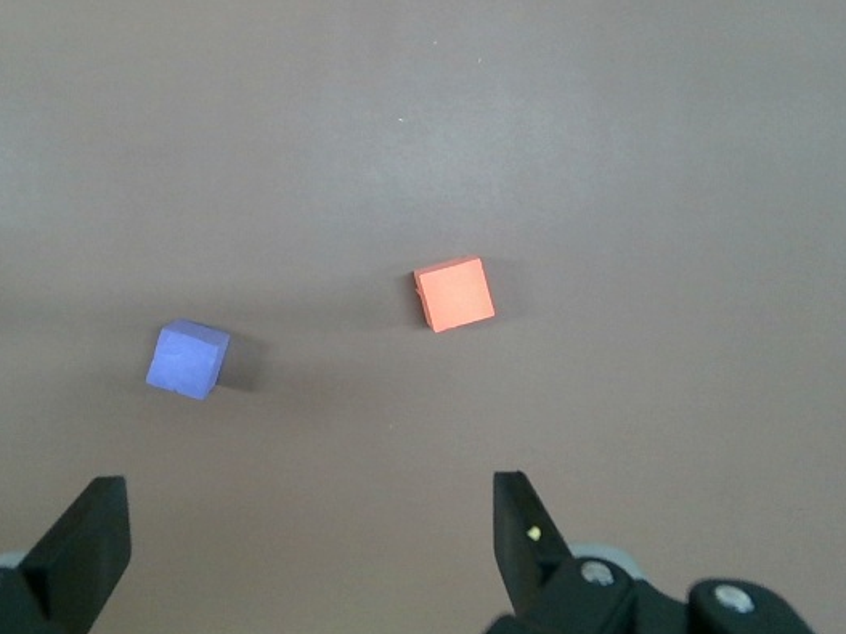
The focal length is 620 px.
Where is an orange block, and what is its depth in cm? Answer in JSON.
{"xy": [451, 286], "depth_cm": 60.5}
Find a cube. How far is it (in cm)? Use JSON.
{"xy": [191, 349], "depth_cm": 61.3}
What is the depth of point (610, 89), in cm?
64.5
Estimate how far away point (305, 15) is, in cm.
64.4
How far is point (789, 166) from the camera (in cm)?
64.8
